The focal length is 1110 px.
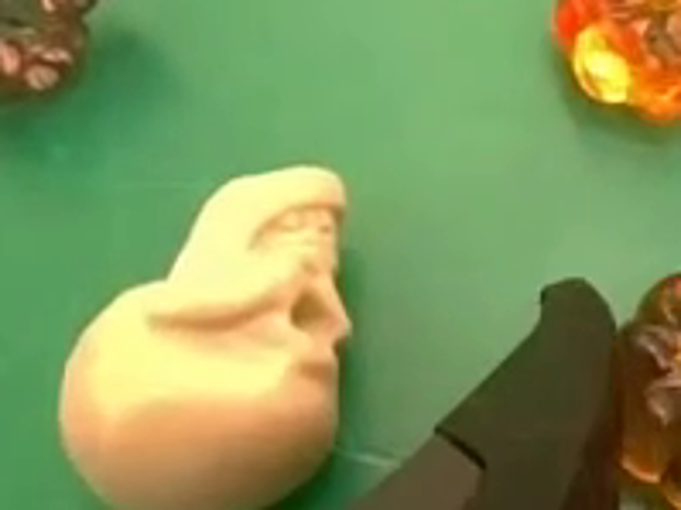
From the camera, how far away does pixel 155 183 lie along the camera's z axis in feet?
0.394

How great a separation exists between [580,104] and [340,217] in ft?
0.100

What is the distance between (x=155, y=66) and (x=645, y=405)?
0.065m

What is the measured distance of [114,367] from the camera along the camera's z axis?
9.7cm

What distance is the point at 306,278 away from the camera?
10.1 cm

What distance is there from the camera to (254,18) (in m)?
0.128

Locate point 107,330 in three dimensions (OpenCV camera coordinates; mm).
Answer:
(-18, 6, 99)

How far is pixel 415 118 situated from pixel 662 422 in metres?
0.044

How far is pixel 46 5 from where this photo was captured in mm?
117

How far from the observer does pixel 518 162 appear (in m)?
0.116

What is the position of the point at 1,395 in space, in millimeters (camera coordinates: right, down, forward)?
(-29, 12, 112)

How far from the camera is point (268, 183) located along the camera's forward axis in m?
0.106

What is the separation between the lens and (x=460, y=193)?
0.115 meters
